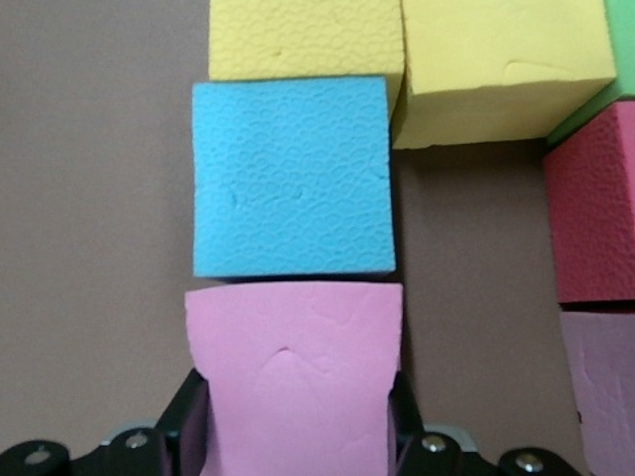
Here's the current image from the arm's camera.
<question>Between point (139, 135) and the pink block seen at (294, 394), what's closest to the camera? Answer in a sentence.</question>
<answer>In the depth comparison of point (139, 135) and the pink block seen at (294, 394), the closer one is the pink block seen at (294, 394).</answer>
<question>I want to know how far point (427, 192) is from the camera. I need it in cm. Tell me briefly.</question>
<answer>The camera is separated from point (427, 192) by 21.1 cm.</answer>
<question>camera to point (180, 420) distance pls
I need it in cm. Tell me briefly.</question>
<answer>Point (180, 420) sits 13.3 cm from the camera.</answer>
<question>what depth is point (218, 162) at
I need it in cm. Answer in a sentence.</question>
<answer>From the viewpoint of this photo, point (218, 162) is 15.2 cm away.</answer>
<question>Less than 10 cm from the camera: is that where point (40, 267) is?</question>
<answer>No</answer>
